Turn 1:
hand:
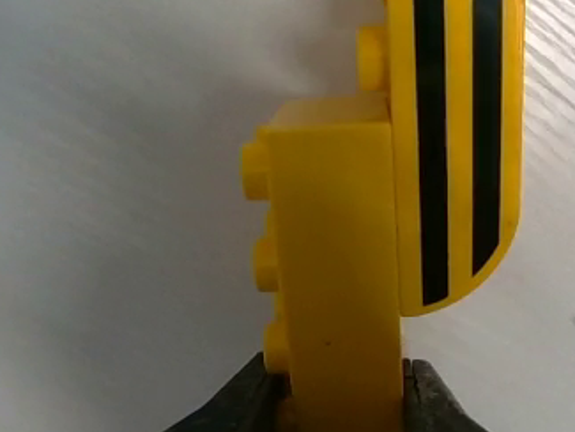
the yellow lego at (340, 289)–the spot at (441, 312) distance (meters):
0.059
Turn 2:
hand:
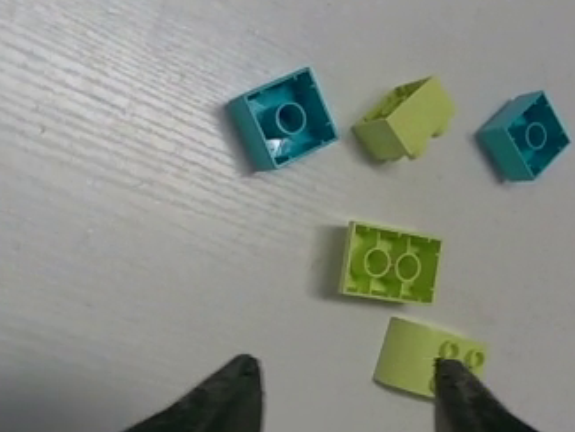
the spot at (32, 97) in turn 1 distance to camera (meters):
0.145
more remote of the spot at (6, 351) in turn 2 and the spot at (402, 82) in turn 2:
spot at (402, 82) in turn 2
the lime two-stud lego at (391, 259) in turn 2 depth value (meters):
0.311
